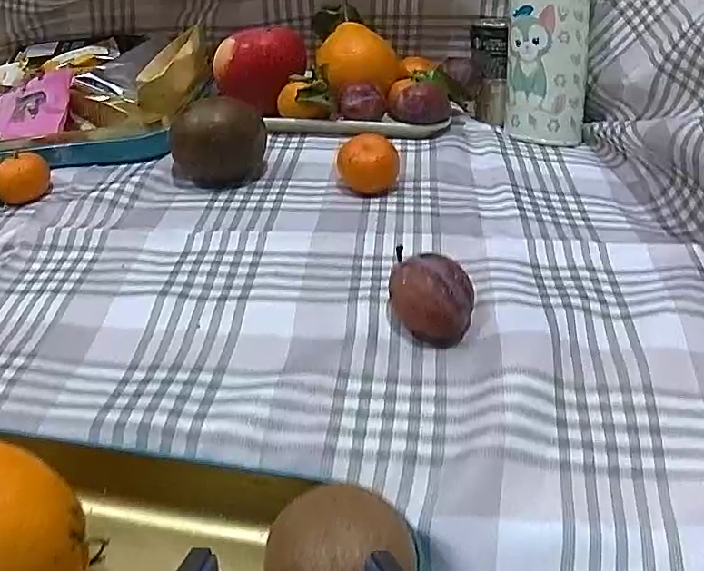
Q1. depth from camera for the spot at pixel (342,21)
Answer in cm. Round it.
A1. Approximately 59 cm.

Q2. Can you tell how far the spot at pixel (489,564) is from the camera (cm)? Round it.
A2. Looks like 23 cm.

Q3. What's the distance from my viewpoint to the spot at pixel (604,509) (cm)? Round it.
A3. Approximately 24 cm.

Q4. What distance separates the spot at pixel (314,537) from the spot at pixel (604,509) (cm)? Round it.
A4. It comes to 12 cm.

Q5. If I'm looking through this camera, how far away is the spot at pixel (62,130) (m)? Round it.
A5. I'd say 0.50 m.

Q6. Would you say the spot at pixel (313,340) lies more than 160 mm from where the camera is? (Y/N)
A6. Y

